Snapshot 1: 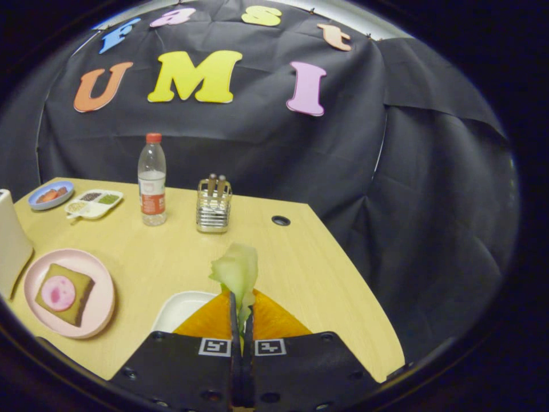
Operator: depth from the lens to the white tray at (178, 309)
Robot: 200 millimeters
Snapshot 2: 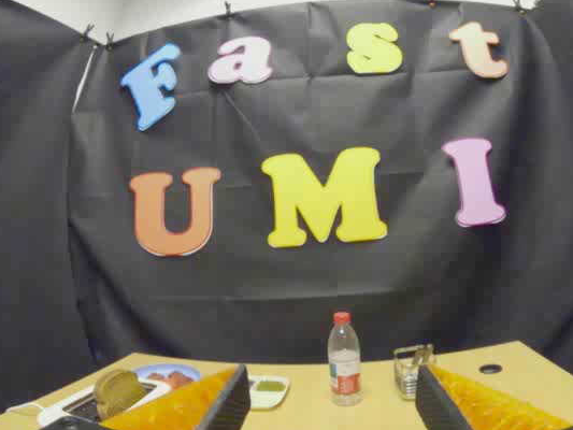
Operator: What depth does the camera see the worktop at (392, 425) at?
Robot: 500 millimeters
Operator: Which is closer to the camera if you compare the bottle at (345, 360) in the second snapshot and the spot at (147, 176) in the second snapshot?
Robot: the bottle at (345, 360) in the second snapshot
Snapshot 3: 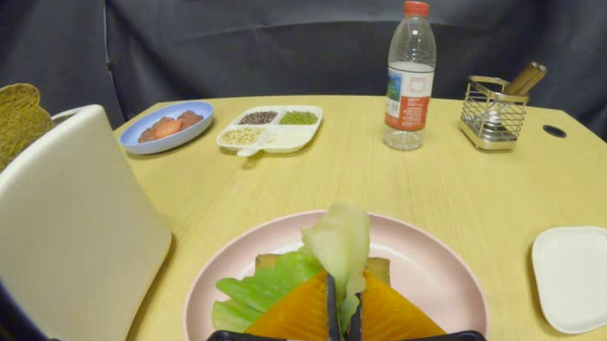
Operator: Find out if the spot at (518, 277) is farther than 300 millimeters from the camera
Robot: no
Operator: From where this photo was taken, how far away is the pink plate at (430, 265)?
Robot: 180 millimeters
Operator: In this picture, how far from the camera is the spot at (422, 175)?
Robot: 316 millimeters
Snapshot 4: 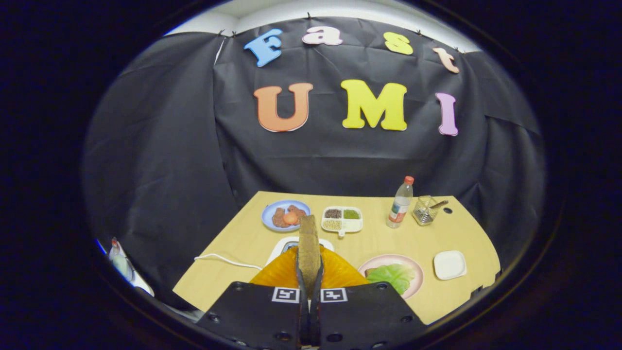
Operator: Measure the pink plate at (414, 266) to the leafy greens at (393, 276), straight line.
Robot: 86 millimeters
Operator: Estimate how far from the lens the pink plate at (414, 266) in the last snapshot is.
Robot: 313 millimeters
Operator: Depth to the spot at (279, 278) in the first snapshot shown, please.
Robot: 327 millimeters
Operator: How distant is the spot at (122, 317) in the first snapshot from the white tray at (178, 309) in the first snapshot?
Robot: 98 millimeters
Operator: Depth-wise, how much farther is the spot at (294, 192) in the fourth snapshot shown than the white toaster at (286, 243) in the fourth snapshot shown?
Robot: 615 millimeters
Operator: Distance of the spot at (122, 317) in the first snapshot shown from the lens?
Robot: 141 millimeters
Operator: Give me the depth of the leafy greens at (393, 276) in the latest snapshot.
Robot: 292 millimeters
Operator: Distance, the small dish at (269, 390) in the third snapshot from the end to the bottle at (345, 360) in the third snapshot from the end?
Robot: 211 millimeters
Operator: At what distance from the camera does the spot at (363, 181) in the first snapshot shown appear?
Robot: 830 millimeters
